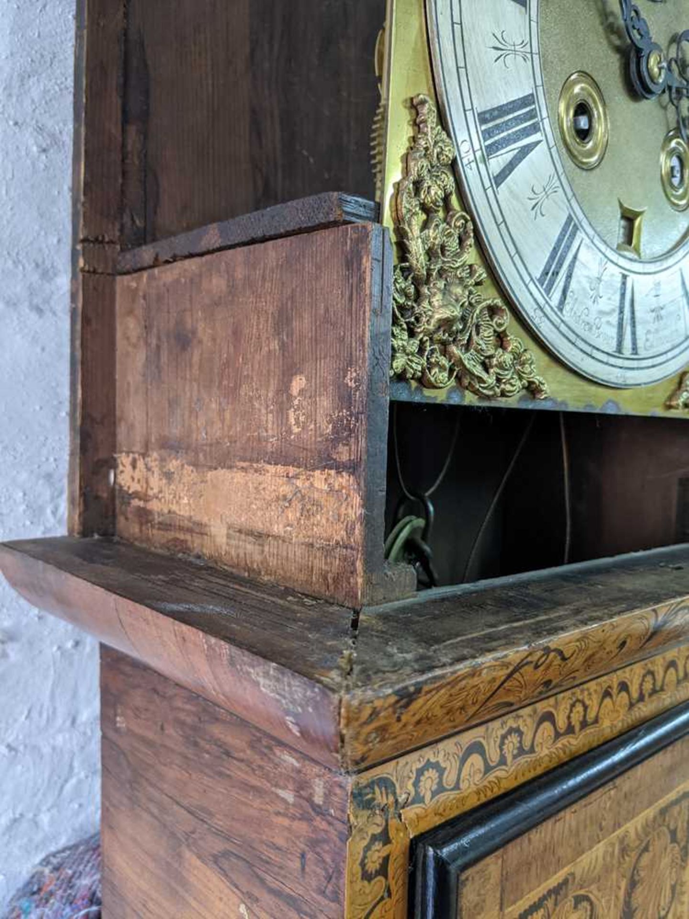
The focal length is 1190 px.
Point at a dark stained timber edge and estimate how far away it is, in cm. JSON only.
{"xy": [252, 229], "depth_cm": 37.9}
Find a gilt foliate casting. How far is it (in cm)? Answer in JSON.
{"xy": [447, 283], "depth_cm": 37.8}
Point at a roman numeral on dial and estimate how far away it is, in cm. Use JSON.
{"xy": [561, 262], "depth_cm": 42.0}
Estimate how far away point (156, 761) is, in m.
0.408
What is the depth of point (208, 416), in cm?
40.1
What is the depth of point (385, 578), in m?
0.359
